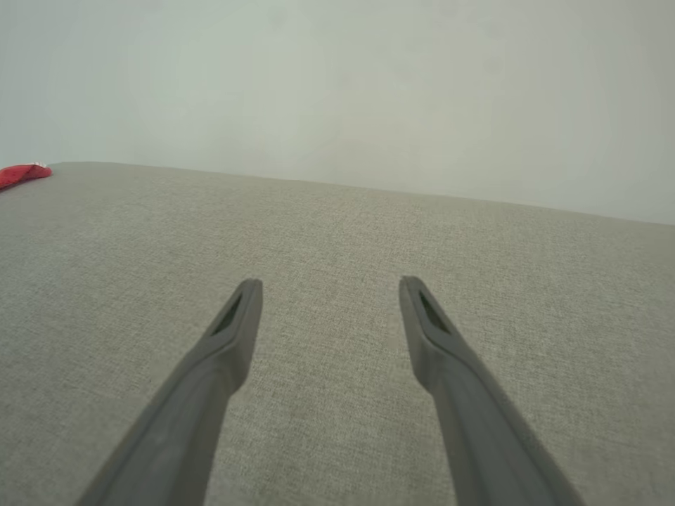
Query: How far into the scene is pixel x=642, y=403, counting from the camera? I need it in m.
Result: 0.142 meters.
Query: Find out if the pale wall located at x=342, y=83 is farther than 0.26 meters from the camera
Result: Yes.
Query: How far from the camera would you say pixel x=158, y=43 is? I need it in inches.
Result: 22.2 inches.
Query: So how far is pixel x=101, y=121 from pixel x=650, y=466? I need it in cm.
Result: 88.0 centimeters.
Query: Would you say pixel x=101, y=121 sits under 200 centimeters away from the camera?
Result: Yes.
